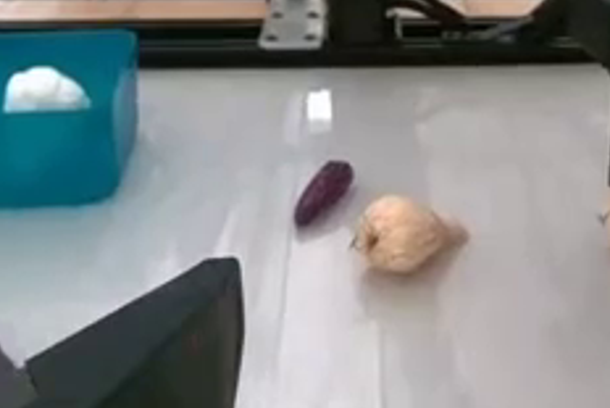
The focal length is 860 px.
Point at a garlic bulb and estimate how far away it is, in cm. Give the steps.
Position in the image: (406, 232)
Opposite edges: (389, 273), (425, 206)
Size in pixels = sqrt((425 - 389)^2 + (273 - 206)^2) = 76 px
Actual size: about 4.0 cm
Distance from the camera = focal length * actual size / size in pixels = 860 * 4.0 / 76 = 45.3 cm
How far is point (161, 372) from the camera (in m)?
0.078
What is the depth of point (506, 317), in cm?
43.2
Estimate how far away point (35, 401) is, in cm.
6.8
